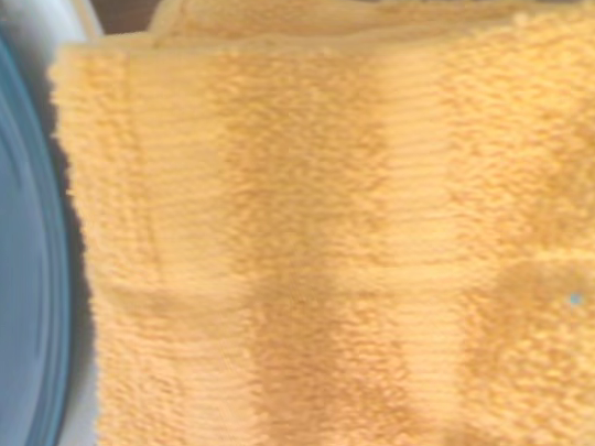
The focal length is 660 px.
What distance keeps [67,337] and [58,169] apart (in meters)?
0.045

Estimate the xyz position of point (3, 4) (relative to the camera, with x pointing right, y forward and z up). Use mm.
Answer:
(-80, 180, 59)

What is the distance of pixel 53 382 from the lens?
0.181 metres

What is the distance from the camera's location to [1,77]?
0.175 meters

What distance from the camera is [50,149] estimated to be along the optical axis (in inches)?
6.96

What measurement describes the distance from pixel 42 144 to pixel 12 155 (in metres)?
0.013

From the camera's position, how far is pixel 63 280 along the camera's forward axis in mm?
176

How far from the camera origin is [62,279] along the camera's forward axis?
176mm

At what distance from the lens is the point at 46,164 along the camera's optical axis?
175 mm

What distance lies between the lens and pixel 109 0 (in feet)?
0.617

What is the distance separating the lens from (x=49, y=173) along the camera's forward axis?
0.175 m

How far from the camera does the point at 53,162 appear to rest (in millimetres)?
177

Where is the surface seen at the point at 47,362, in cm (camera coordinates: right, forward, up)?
(-6.8, 18.1, -3.8)

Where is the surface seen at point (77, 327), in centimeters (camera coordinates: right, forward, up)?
(-5.9, 17.9, -2.8)
